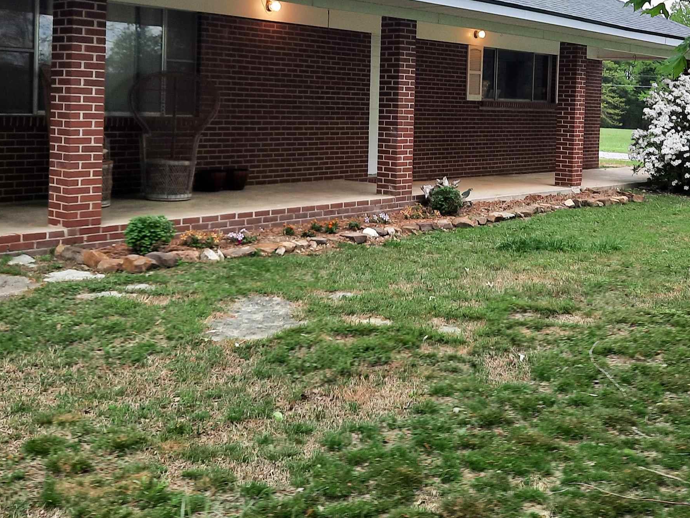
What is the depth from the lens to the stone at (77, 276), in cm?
604.6
